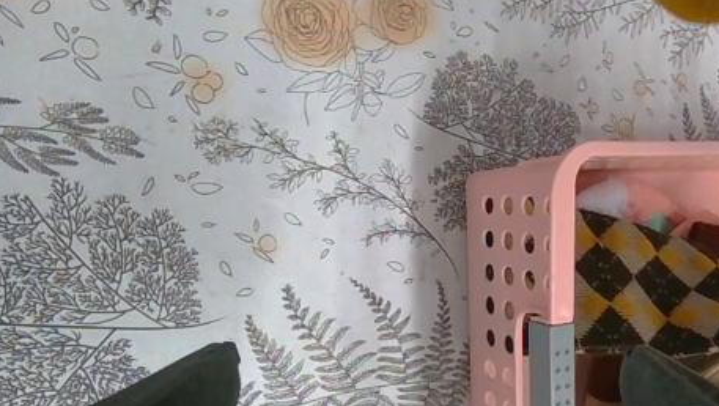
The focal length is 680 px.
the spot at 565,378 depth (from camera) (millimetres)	234
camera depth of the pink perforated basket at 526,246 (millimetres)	265
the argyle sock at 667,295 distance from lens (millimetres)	286
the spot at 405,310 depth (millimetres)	303
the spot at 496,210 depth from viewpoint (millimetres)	285
